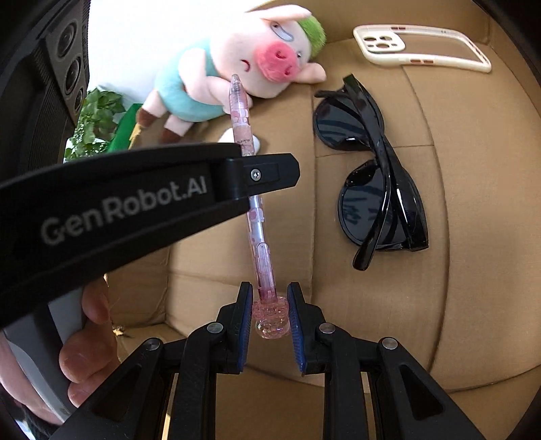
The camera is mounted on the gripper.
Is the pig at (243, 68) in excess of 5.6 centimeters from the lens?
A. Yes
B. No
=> A.
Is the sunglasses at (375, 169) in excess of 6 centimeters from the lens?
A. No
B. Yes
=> B.
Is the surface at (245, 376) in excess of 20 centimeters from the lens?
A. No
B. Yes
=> A.
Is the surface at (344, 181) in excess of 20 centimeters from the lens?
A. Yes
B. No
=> B.
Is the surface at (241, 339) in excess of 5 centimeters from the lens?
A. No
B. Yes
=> B.
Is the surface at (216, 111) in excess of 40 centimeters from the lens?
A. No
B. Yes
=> A.
